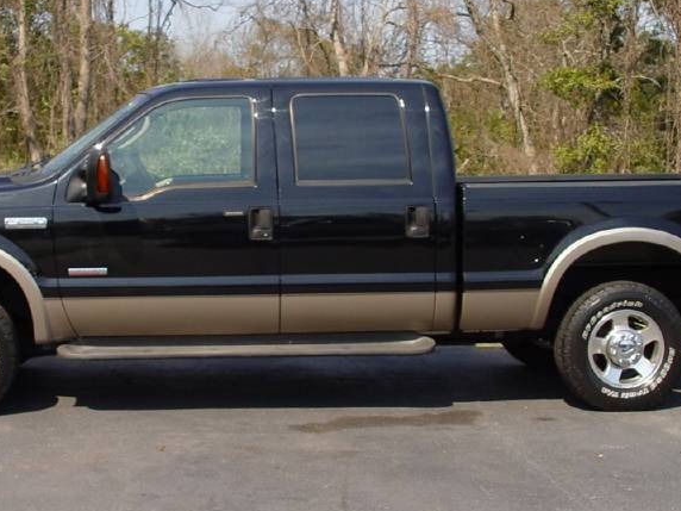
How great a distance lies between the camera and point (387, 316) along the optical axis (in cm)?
720

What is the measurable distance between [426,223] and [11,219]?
8.35 feet

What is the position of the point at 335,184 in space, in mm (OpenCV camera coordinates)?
(-34, -447, 7138)

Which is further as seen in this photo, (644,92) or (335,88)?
(644,92)

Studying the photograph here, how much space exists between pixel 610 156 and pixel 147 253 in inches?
518

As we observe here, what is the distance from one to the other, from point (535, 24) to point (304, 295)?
15.3 meters

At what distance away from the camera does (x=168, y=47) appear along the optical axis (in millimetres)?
16157

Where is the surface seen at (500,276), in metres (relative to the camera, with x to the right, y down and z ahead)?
(1.00, 0.13, 7.21)

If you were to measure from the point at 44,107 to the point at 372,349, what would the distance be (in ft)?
33.0

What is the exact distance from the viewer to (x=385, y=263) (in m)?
7.10

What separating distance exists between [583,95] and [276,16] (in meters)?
5.44

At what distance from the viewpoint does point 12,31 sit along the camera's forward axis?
15.6m

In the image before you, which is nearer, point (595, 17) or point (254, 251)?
point (254, 251)

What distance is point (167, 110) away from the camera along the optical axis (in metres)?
7.14

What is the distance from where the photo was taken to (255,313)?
711cm

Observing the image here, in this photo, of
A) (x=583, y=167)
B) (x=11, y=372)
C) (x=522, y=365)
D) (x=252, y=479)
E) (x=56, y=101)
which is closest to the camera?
(x=252, y=479)

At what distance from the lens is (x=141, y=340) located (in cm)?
716

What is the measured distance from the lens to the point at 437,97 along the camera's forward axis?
7.42 m

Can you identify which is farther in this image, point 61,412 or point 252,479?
point 61,412

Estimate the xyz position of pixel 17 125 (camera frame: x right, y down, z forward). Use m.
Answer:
(-4.42, -1.77, 15.42)

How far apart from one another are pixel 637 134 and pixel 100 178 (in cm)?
1403

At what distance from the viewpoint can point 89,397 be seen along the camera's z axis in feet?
25.3

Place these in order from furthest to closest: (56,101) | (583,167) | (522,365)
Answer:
(583,167) > (56,101) > (522,365)
